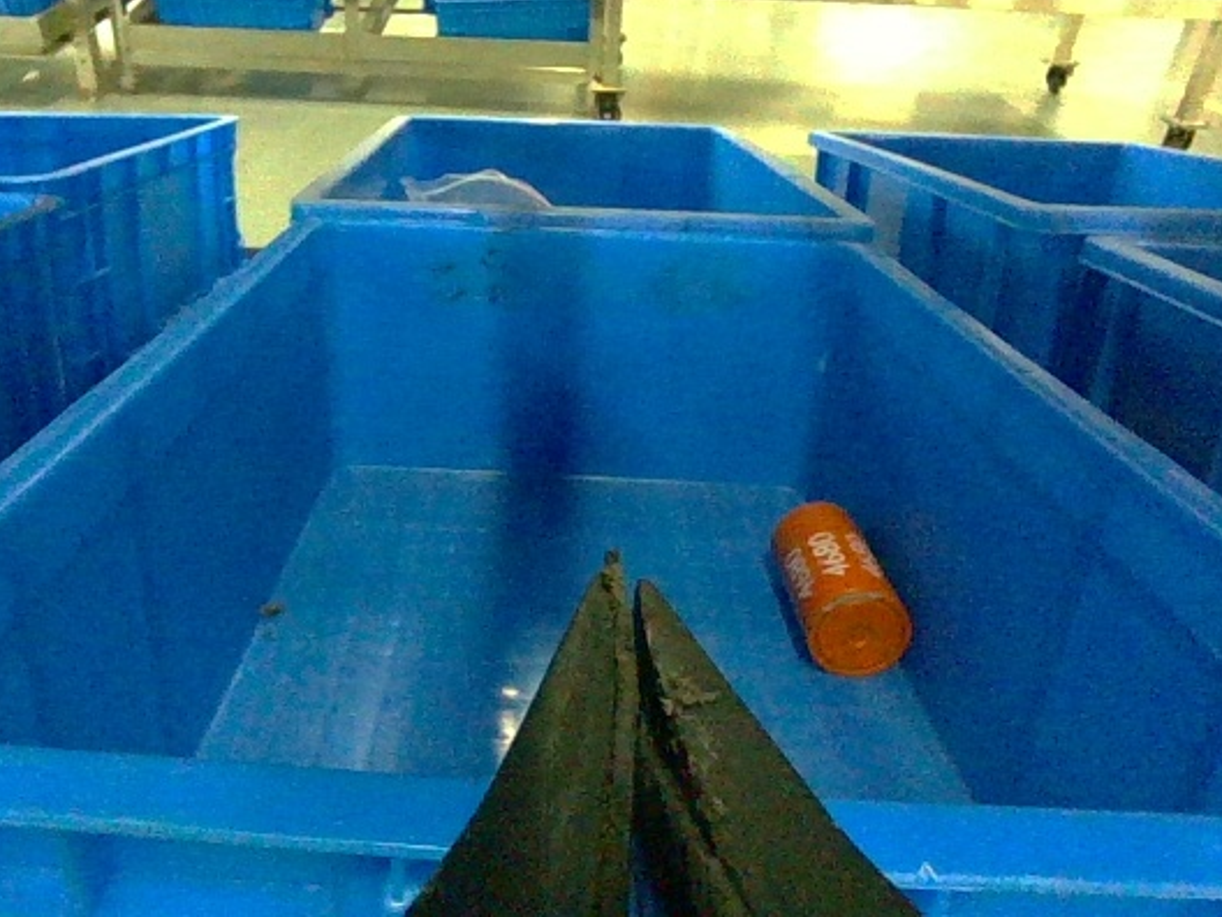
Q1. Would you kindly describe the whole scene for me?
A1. The view looks down into an open blue plastic bin, with two dark, pointed gripper fingers reaching in from the bottom and an orange cylinder lying on the right side of the bin. More blue bins stand behind it and to either side. Farther back there are metal racks or tables with casters on a brightly lit floor.

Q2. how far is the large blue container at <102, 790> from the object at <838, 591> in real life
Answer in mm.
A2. About 331 mm.

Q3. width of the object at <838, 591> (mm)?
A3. I'd estimate 43 mm.

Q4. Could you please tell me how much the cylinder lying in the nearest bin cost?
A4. I'm sorry, but its price can't be told from the photo.

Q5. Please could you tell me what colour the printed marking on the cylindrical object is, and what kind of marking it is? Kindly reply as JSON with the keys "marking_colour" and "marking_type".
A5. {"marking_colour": "white", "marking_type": "printed characters"}

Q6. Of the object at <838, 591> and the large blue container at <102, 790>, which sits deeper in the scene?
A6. The object at <838, 591> sits farther back.

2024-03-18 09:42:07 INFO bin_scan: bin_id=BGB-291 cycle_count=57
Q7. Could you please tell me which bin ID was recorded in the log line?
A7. The bin ID is BGB-291.

